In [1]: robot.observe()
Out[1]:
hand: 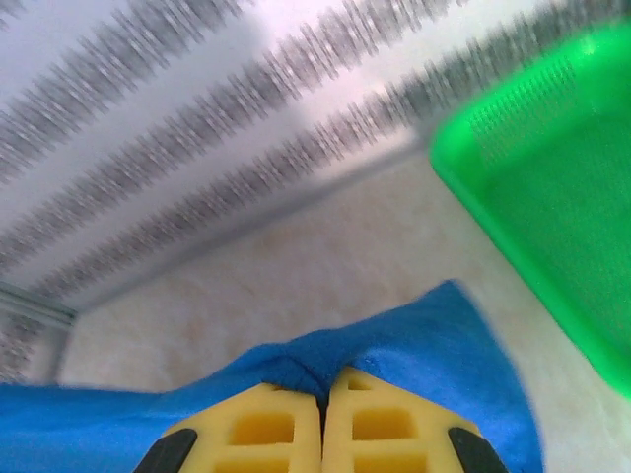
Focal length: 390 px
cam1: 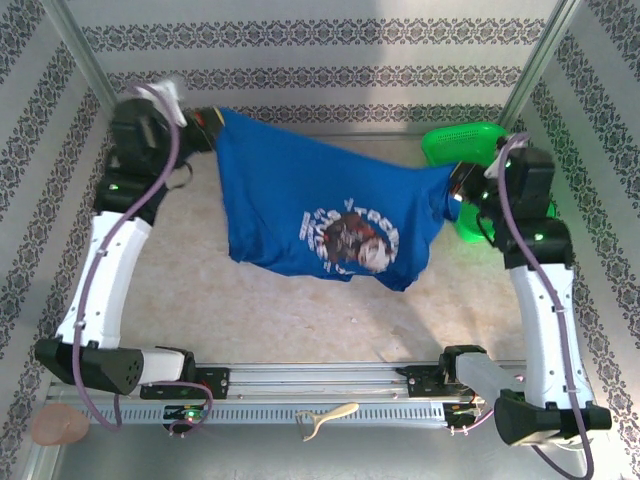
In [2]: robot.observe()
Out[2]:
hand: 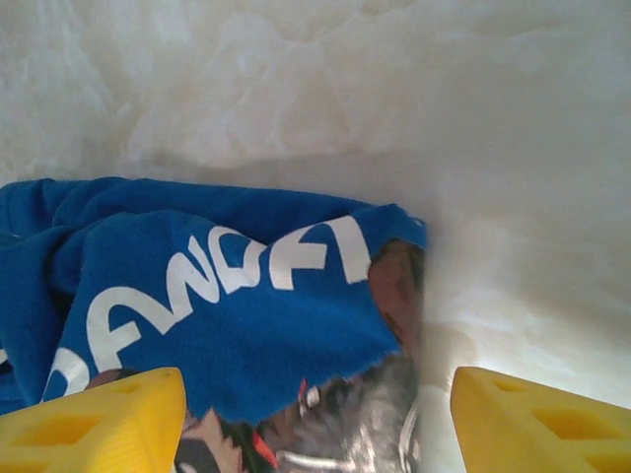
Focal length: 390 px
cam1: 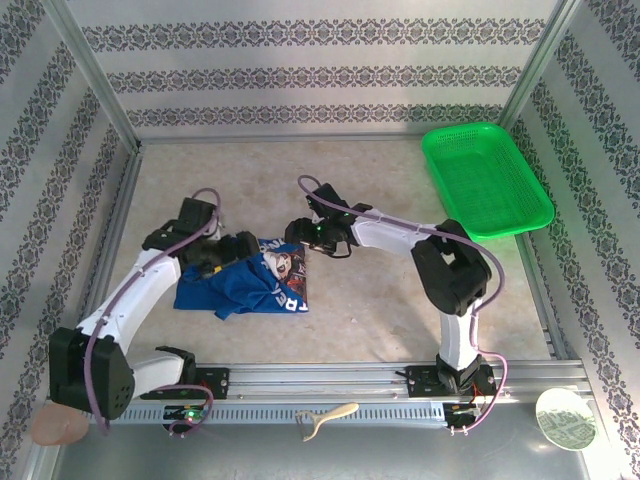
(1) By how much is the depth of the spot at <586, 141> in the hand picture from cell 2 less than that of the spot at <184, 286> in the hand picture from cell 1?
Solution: 648 mm.
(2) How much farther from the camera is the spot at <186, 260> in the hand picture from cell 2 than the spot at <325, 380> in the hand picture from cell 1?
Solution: 61 mm.
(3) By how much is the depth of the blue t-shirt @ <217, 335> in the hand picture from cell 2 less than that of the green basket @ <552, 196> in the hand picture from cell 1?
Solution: 331 mm.
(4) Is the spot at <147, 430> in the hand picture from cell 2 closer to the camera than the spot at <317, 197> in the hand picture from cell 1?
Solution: Yes.
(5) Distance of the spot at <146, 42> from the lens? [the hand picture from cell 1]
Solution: 478 mm.
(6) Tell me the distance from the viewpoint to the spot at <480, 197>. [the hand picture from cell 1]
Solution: 503 mm.
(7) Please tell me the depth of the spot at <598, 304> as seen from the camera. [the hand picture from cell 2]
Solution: 103 mm.
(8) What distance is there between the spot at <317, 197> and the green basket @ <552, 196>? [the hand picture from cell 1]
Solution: 355 mm.
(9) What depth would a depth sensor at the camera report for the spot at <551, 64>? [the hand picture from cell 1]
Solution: 444 mm.
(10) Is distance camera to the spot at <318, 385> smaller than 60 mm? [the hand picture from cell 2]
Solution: No.
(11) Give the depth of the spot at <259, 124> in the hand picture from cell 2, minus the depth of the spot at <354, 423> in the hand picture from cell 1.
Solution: 87 mm.
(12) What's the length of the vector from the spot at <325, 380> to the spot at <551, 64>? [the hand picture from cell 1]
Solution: 510 mm.
